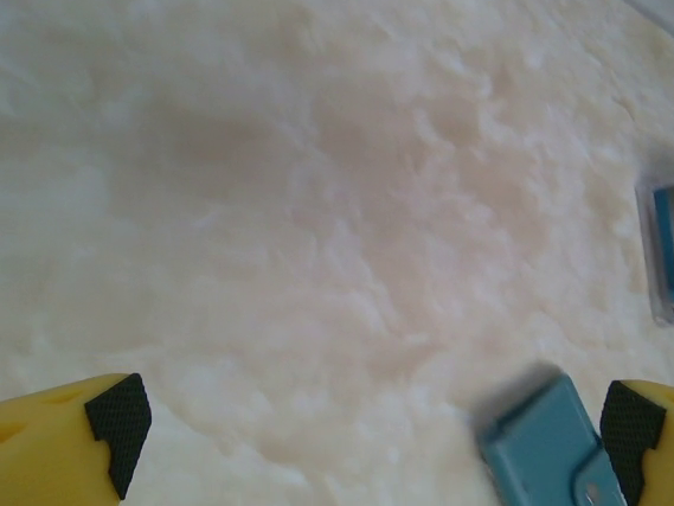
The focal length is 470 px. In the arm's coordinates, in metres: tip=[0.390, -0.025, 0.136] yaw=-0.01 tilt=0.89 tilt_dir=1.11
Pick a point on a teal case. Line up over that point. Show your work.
Teal case: at (549, 446)
Going straight down, the gripper lands at: (238, 389)
Offset right in the image ~ 0.156 m
Offset up in the image ~ -0.028 m
Image right, in the arm's axes = (cos(yaw), sin(yaw)) = (cos(-0.01), sin(-0.01)) = (1.000, -0.010)
Image up, in the arm's axes = (-sin(yaw), cos(yaw)) = (0.010, 1.000)
Move = offset right * image right + offset up * image up = 0.156 * (1.000, -0.010) + (-0.028) * (0.010, 1.000) = (0.156, -0.030) m
New position = tip + move = (0.390, -0.025) + (0.156, -0.030) = (0.546, -0.055) m
Length of the move = sqrt(0.156**2 + (-0.030)**2) = 0.159 m
Lined up before moving (within 0.02 m)? 0.159 >= 0.02, so no
